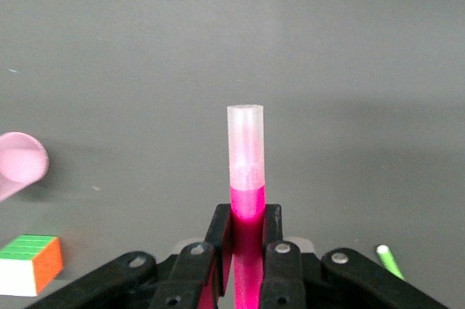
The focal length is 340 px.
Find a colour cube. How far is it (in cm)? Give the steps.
Position in the image: (26, 264)
Edge pixels: (25, 235), (25, 296)
Span in pixels = 296 − 235 = 61 px
True span ≈ 8.8 cm
Distance = focal length × true span / span in pixels = 340 × 8.8 / 61 = 49.0 cm
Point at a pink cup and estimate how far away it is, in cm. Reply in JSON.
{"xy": [15, 165], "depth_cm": 45.3}
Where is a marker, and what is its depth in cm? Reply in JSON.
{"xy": [246, 151], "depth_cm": 14.3}
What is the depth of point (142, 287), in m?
0.11
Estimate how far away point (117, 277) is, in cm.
10.2
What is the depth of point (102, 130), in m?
0.49
